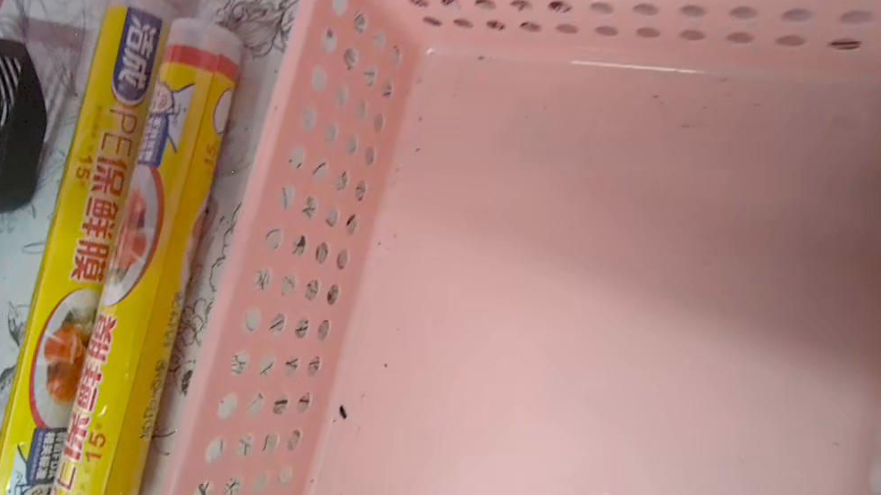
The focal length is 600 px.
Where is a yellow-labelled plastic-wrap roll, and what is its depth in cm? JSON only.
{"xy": [108, 437], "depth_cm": 28.6}
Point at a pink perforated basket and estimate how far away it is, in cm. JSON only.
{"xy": [566, 262], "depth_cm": 24.0}
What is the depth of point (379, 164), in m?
0.276
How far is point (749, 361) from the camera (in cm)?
20.5
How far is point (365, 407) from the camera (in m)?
0.266
